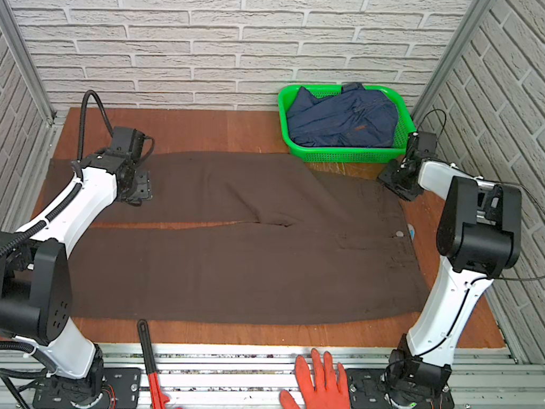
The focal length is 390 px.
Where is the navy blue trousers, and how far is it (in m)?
(356, 116), 1.147 m
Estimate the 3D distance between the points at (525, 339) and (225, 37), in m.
1.01
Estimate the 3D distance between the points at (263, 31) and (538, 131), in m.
0.67
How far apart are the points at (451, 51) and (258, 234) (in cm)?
74.3
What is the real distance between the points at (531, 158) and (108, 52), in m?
1.07
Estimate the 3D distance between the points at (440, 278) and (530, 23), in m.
0.62
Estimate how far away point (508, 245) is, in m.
0.56
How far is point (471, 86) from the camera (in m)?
1.03
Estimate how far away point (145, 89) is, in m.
1.21
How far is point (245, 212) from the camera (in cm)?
100.4
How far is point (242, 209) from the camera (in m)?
1.01
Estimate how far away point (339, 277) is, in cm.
91.7
